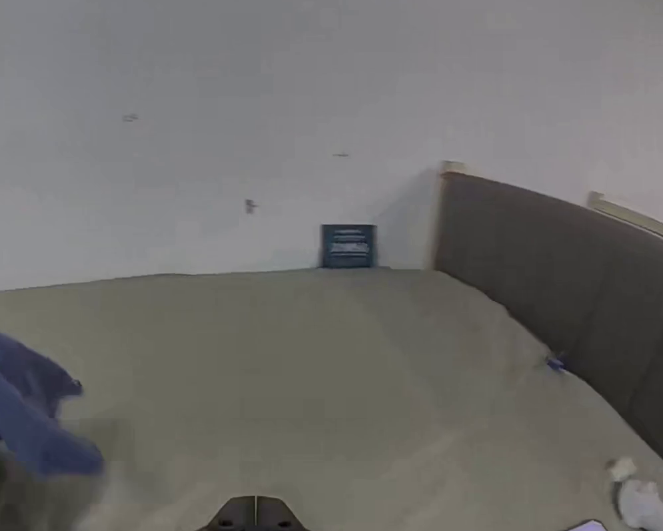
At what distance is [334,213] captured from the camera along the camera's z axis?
1.197 m

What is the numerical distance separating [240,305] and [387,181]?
2.105 ft

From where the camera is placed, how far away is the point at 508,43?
1163 mm

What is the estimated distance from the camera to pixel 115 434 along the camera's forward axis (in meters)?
0.411

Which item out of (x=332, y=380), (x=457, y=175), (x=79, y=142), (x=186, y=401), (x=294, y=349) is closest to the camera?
(x=186, y=401)

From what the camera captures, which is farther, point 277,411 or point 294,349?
point 294,349

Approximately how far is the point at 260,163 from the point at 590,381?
0.981 metres

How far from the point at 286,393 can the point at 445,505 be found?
28.3cm

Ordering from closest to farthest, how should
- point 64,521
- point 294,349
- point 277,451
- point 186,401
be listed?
point 64,521
point 277,451
point 186,401
point 294,349

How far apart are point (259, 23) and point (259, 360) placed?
3.071ft

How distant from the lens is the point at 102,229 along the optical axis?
3.283 ft

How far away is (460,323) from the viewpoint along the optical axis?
77.8 centimetres

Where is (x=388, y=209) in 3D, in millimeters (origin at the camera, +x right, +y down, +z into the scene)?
(189, -184, 1241)

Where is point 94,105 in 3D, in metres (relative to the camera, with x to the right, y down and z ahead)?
(-0.643, -0.494, 0.892)

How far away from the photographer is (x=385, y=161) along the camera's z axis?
118.8 cm

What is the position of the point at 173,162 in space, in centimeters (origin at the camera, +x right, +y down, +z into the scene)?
(-44.0, -31.2, 101.3)

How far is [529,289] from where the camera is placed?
770 millimetres

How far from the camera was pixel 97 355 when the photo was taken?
23.24 inches

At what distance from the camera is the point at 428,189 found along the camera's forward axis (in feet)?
4.116

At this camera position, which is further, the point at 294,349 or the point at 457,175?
the point at 457,175

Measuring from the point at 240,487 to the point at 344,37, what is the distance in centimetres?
116.4

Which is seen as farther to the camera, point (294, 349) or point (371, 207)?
point (371, 207)

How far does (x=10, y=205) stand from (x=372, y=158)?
1.143 meters
